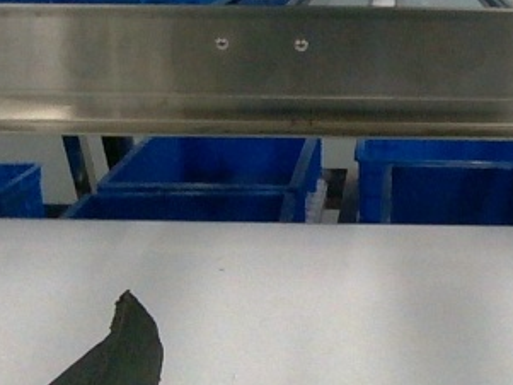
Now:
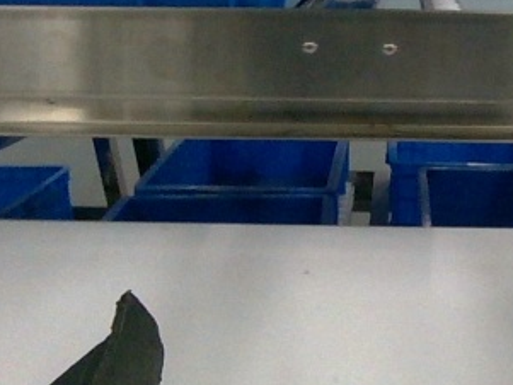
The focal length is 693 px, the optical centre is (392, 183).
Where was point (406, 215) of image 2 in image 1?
[371, 212]
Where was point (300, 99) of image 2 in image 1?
[215, 96]
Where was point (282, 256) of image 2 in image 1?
[202, 252]
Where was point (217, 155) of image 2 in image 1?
[189, 152]
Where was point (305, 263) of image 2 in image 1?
[225, 259]
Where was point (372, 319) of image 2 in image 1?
[282, 315]
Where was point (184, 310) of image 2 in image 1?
[96, 306]
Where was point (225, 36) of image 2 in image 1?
[136, 33]
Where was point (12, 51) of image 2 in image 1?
out of view
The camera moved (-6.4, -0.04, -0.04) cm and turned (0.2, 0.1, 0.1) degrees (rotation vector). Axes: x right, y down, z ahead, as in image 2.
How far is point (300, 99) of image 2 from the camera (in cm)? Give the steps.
Same point in image 1: (215, 96)
Lens distortion: small
Corrected for the turn = (215, 96) rotated by (-0.2, -0.1, -0.1) degrees = (214, 99)
Disparity in x = 214 - 300 = -86 px
Pixels from centre = 214 - 392 = -178 px
Depth = (focal length * move right - pixels from centre * move ahead) / disparity = (693 * (-6.4) - (-178) * (-0.04)) / (-86) = (-4435.2 - 7.12) / (-86) = -4442.32 / (-86) = 51.7 cm
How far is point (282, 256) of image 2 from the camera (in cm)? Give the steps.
Same point in image 1: (202, 252)
Lens distortion: small
Corrected for the turn = (202, 252) rotated by (-0.2, -0.1, -0.1) degrees = (201, 255)
Disparity in x = 201 - 282 = -81 px
Pixels from centre = 201 - 392 = -191 px
Depth = (focal length * move right - pixels from centre * move ahead) / disparity = (693 * (-6.4) - (-191) * (-0.04)) / (-81) = (-4435.2 - 7.64) / (-81) = -4442.84 / (-81) = 54.8 cm
